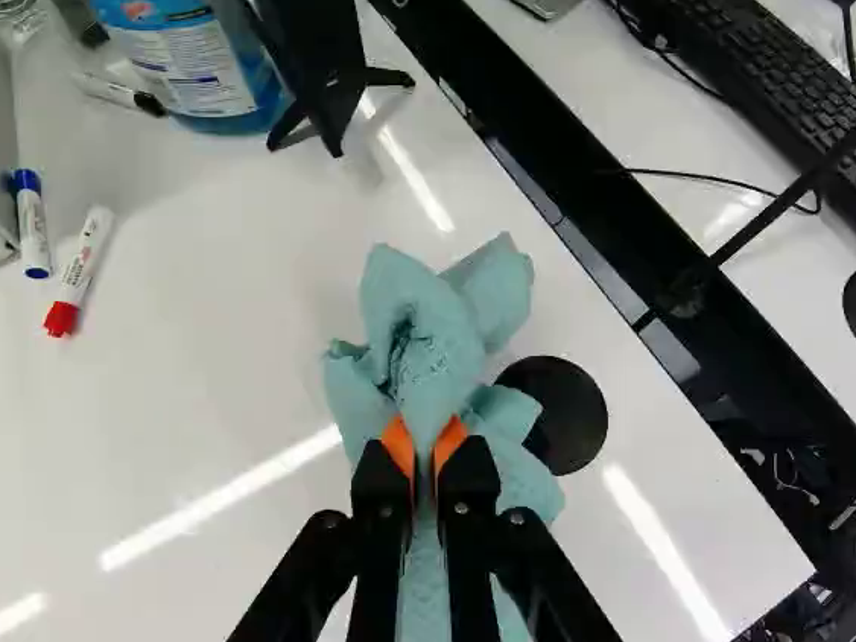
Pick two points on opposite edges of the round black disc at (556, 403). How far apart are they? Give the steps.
Actual span ≈ 8.8 cm
Edges: (533, 356), (586, 465)
Span in the image = √((586 - 533)² + (465 - 356)²) = 121 px
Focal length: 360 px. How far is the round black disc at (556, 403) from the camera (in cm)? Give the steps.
Depth = focal length · actual span / span in the image = 360 · 8.8 / 121 = 26.2 cm
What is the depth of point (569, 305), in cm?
29.6
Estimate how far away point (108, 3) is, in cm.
24.5
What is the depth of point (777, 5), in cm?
35.9
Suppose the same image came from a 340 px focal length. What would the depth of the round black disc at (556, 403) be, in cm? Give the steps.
Depth = focal length · actual span / span in the image = 340 · 8.8 / 121 = 24.7 cm
